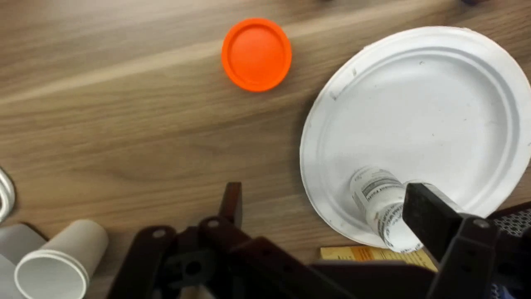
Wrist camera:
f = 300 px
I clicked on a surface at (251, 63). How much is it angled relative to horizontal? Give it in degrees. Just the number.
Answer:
2
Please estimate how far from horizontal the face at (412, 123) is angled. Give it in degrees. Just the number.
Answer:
1
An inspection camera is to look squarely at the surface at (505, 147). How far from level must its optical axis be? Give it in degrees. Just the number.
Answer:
36
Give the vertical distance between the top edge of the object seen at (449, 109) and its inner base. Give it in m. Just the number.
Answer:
0.02
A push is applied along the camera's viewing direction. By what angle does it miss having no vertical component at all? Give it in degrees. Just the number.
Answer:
70
